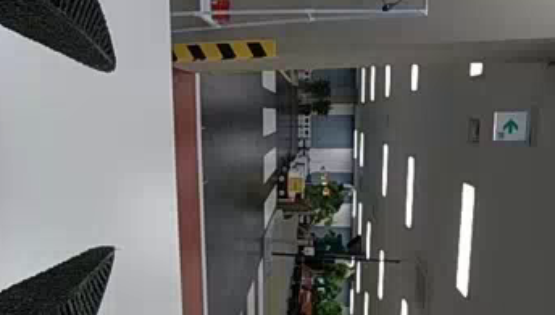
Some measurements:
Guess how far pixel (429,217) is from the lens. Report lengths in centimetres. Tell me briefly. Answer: In camera coordinates, pixel (429,217) has a depth of 546.7 cm.
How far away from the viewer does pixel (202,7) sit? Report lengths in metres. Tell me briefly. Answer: The estimated depth of pixel (202,7) from the camera is 1.755 m.
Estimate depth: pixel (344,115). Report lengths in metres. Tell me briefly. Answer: Along the camera's viewing axis, pixel (344,115) is 10.854 m out.
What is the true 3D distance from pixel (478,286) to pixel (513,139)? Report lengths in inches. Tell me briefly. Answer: distance from pixel (478,286) to pixel (513,139) is roughly 71.6 in
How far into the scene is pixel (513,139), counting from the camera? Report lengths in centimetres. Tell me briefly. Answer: The z-distance from the camera to pixel (513,139) is 288.3 cm.
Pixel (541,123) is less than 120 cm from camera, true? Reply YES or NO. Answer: NO
